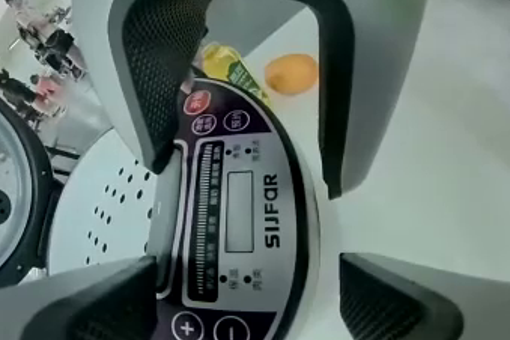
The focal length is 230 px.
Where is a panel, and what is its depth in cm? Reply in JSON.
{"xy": [233, 220], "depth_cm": 10.4}
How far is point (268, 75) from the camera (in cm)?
38.0
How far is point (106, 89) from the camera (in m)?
0.101
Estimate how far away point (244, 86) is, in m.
0.334
